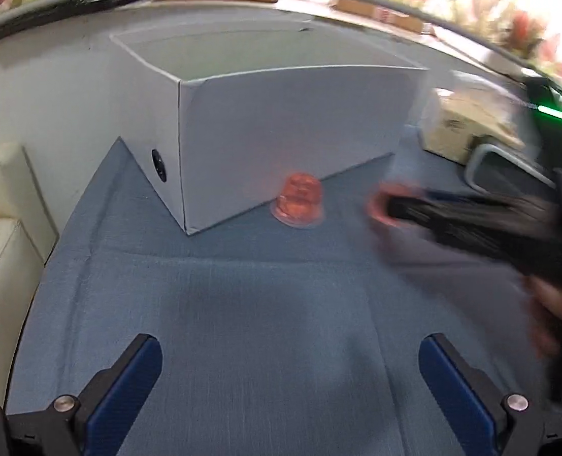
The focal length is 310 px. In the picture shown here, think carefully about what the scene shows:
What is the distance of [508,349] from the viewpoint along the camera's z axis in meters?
0.193

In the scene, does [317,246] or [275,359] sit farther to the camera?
[317,246]

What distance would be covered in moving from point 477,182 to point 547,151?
0.840 ft

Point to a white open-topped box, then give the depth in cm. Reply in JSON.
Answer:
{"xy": [277, 132], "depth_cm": 21.1}

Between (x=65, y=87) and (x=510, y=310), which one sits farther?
(x=65, y=87)

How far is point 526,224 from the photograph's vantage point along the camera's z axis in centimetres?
13.2

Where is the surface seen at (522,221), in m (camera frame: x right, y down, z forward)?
(0.132, -0.005, 0.134)

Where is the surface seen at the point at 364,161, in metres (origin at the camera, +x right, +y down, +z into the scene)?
(0.093, -0.075, 0.337)

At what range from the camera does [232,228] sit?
0.792ft

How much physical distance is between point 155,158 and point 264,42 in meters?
0.259

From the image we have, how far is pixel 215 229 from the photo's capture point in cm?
23.8

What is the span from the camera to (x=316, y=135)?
243mm

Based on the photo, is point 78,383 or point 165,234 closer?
point 78,383

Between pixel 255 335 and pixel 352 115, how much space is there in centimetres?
19.7

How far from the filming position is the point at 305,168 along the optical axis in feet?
0.871

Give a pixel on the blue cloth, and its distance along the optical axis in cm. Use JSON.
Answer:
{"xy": [247, 315], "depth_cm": 19.1}

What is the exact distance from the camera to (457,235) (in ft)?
0.514

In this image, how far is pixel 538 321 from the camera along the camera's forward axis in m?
0.150

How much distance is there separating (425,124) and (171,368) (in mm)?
445
